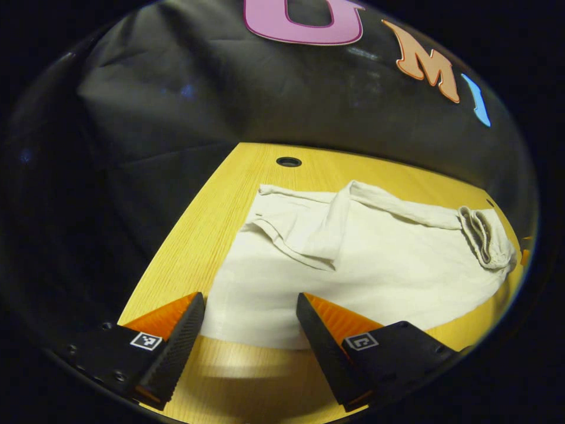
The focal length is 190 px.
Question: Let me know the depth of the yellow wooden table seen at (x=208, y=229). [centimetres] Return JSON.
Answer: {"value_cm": 21.3}

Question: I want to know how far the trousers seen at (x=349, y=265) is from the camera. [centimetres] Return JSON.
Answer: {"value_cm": 17.5}

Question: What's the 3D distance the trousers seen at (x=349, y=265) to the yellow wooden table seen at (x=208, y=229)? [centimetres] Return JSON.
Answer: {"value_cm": 16.6}

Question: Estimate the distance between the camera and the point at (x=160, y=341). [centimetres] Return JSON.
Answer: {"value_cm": 5.4}

